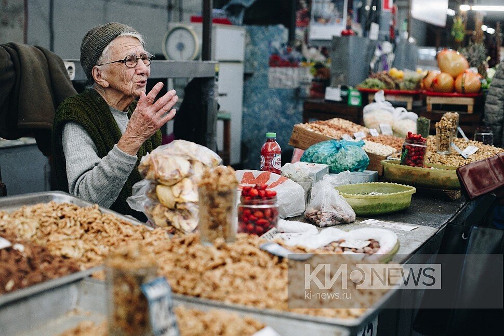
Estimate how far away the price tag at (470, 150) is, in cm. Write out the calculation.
Edge pixels: (465, 154), (475, 146)
Real span: about 9.0 cm
Span in pixels = sqrt((475 - 465)^2 + (154 - 146)^2) = 13 px
Focal length: about 520 px
Distance from the camera = focal length * real span / span in pixels = 520 * 9.0 / 13 = 360.0 cm
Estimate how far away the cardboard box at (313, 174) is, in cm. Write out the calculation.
Edge pixels: (296, 165), (328, 165)
Real span: about 18.0 cm
Span in pixels = 328 - 296 = 32 px
Distance from the camera = focal length * real span / span in pixels = 520 * 18.0 / 32 = 292.5 cm
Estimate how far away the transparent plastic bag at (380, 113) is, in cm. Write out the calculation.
Edge pixels: (379, 90), (379, 131)
Real span: about 35.9 cm
Span in pixels = 131 - 90 = 41 px
Distance from the camera = focal length * real span / span in pixels = 520 * 35.9 / 41 = 455.3 cm
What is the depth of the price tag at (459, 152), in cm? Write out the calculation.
Edge pixels: (451, 144), (467, 157)
Real span: about 14.1 cm
Span in pixels = sqrt((467 - 451)^2 + (157 - 144)^2) = 21 px
Distance from the camera = focal length * real span / span in pixels = 520 * 14.1 / 21 = 349.1 cm
